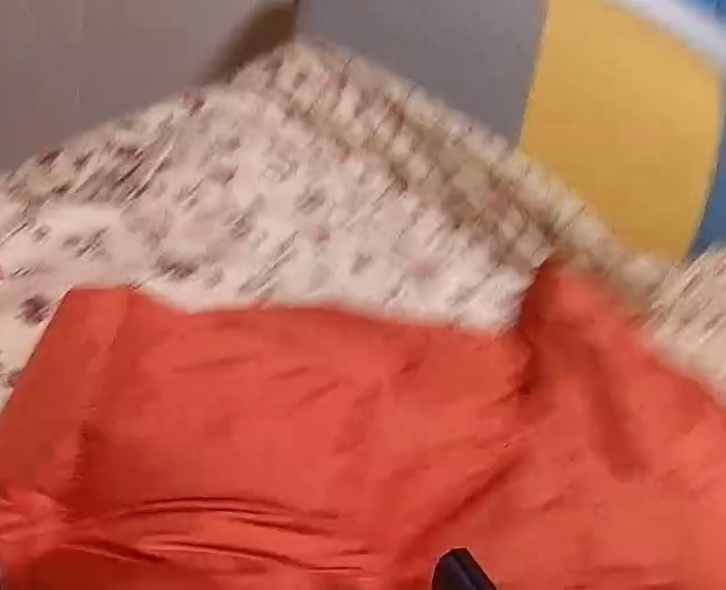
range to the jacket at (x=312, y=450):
0.18 meters
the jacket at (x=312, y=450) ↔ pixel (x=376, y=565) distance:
0.04 meters
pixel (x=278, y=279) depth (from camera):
0.34 meters
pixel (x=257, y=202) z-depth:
0.51 meters
